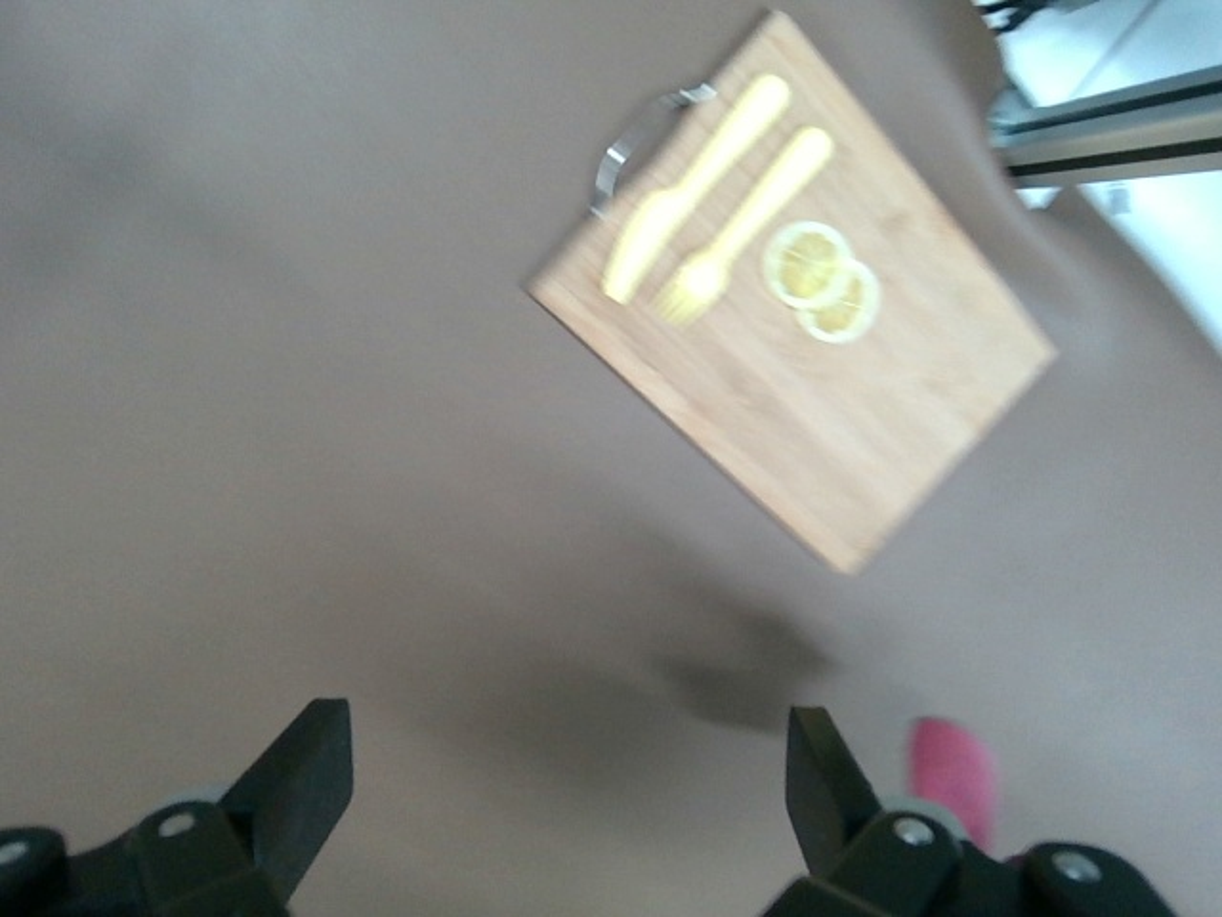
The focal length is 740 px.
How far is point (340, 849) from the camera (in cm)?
57.1
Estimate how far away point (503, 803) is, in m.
0.588
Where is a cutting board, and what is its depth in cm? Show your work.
Pixel: (837, 434)
Opposite edges: (685, 433), (919, 178)
Span in the image = sqrt((919 - 685)^2 + (433 - 178)^2) = 346 px
Actual span ≈ 23.8 cm
Depth = focal length * actual span / span in the image = 740 * 23.8 / 346 = 50.9 cm
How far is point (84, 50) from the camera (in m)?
0.407
